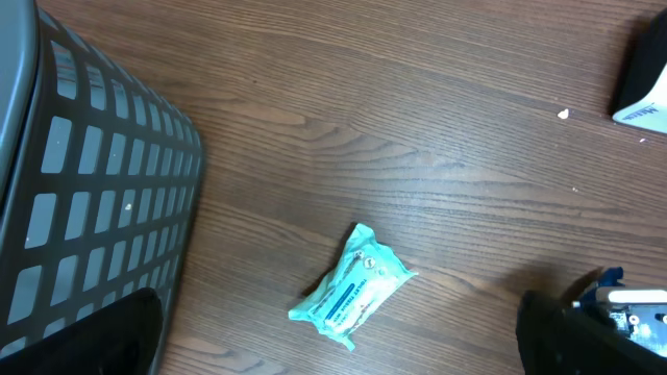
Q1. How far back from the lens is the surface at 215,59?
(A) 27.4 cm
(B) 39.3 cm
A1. (B)

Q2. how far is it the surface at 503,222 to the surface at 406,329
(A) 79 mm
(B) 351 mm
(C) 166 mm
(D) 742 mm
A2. (C)

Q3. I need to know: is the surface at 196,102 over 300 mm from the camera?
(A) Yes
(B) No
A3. (A)

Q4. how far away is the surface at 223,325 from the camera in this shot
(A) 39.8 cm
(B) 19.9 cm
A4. (A)

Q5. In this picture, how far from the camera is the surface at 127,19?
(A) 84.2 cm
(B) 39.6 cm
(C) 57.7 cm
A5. (B)

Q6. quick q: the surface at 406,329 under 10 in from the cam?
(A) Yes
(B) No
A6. (B)

